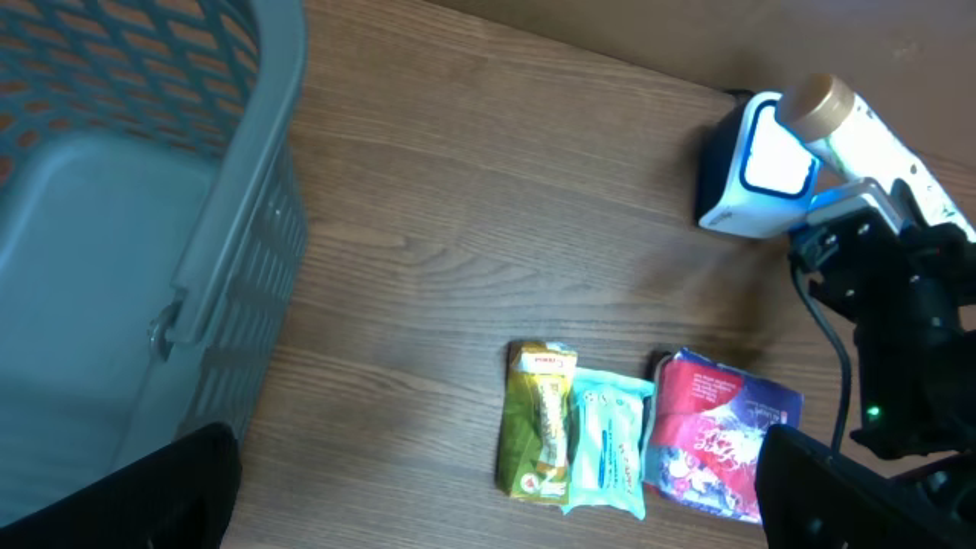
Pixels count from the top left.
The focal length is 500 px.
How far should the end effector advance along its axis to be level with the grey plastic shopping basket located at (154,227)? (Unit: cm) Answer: 32.7 cm
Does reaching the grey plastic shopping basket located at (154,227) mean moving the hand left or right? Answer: left
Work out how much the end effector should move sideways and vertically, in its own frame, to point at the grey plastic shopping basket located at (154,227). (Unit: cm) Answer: 28.9 cm left, 7.7 cm down
